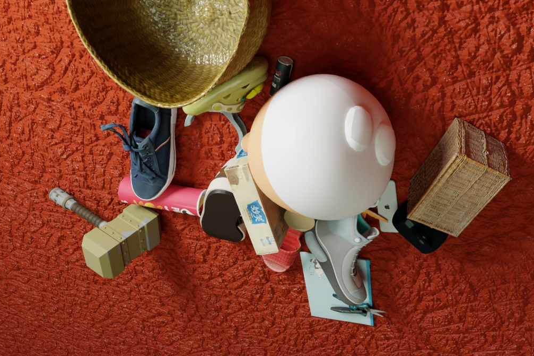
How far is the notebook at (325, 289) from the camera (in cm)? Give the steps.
Opposite edges: (360, 259), (360, 324)
Physical size parallel to the image plane ~ 17.1 cm
Apparent size = 324 - 259 = 65 px
Focal length ~ 490 px
Depth = focal length * physical size / apparent size = 490 * 17.1 / 65 = 128.9 cm
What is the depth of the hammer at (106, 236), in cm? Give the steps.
Opposite edges: (49, 198), (159, 222)
Physical size parallel to the image plane ~ 29.9 cm
Apparent size = sqrt((159 - 49)**2 + (222 - 198)**2) = 113 px
Depth = focal length * physical size / apparent size = 490 * 29.9 / 113 = 129.7 cm
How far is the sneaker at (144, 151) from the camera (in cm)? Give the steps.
Opposite edges: (138, 99), (139, 197)
Physical size parallel to the image plane ~ 21.9 cm
Apparent size = sqrt((139 - 138)**2 + (197 - 99)**2) = 98 px
Depth = focal length * physical size / apparent size = 490 * 21.9 / 98 = 109.5 cm
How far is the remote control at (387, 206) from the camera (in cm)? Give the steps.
Opposite edges: (390, 180), (389, 232)
Physical size parallel to the image plane ~ 11.6 cm
Apparent size = sqrt((390 - 389)**2 + (232 - 180)**2) = 52 px
Depth = focal length * physical size / apparent size = 490 * 11.6 / 52 = 109.3 cm
